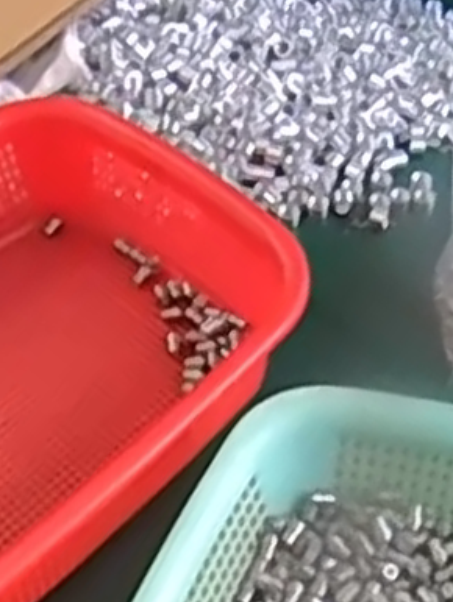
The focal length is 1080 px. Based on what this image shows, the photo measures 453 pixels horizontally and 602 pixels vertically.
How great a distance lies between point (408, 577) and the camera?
42.5 centimetres

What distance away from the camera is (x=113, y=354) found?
52.6 centimetres

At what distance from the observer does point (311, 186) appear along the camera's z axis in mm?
602

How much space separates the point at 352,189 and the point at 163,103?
0.122 m

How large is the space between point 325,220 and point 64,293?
5.83 inches

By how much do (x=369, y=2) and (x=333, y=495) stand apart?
386mm

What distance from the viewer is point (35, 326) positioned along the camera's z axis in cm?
54.3

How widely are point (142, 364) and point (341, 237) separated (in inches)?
5.60

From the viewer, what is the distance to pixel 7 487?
1.590 feet

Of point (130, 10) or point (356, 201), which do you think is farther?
point (130, 10)

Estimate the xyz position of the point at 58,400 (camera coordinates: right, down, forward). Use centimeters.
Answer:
(-7.7, 4.5, 51.3)

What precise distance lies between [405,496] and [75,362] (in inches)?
6.90

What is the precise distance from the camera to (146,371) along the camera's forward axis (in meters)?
0.516

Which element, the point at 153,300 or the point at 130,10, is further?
the point at 130,10

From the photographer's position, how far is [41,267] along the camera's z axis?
1.868ft

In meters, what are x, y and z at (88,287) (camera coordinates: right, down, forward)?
(-0.069, -0.007, 0.556)

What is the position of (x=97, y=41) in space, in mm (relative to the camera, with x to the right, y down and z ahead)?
(-77, -157, 652)

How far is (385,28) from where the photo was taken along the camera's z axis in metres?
0.682

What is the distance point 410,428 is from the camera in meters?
0.420

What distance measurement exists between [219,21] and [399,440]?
350mm
